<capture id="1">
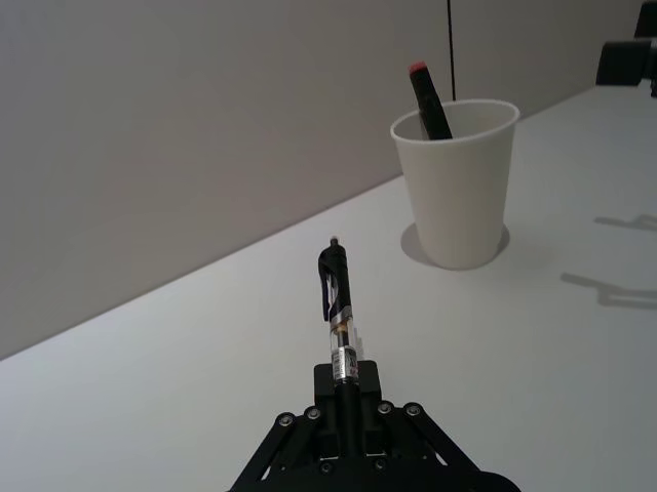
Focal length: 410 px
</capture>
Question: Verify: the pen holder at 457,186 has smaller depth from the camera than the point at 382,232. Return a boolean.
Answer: true

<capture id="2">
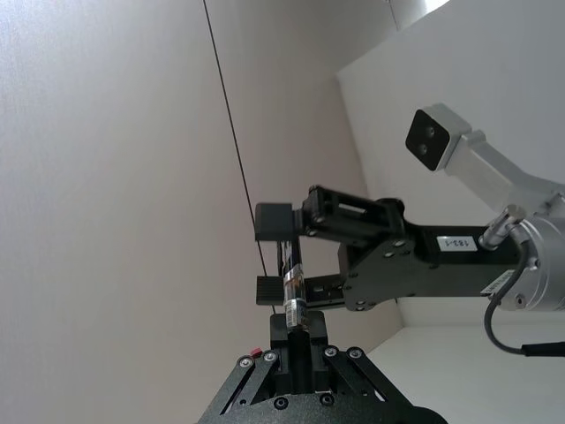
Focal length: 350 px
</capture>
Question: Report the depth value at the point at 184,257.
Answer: 49.1 cm

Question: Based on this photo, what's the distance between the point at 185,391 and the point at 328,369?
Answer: 36.9 cm

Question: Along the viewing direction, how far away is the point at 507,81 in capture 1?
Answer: 52.5 cm

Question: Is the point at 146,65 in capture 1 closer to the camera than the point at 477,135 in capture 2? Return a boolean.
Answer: false

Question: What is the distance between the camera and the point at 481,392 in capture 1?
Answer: 22.7 cm

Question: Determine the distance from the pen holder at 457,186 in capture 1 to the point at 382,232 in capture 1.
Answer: 12.9 cm

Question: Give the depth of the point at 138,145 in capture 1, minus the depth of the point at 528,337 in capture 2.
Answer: -27.3 cm

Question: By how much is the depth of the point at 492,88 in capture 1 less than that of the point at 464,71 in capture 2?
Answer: 17.7 cm

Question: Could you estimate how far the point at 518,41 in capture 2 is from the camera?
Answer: 62.6 cm

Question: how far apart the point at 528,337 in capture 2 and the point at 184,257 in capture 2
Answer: 60.4 cm

